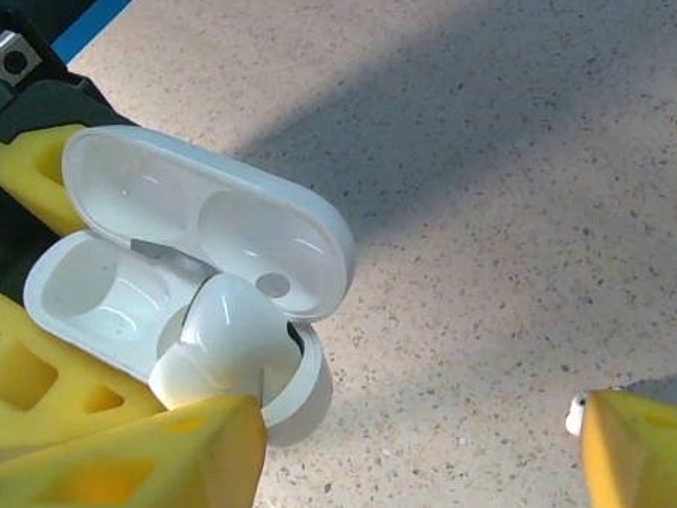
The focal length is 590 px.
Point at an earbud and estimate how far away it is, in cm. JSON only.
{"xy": [234, 346], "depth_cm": 10.0}
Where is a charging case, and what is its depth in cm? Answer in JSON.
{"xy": [144, 188], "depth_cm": 10.6}
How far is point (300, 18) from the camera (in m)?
0.49
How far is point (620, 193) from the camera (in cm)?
32.4
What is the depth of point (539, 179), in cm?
34.5
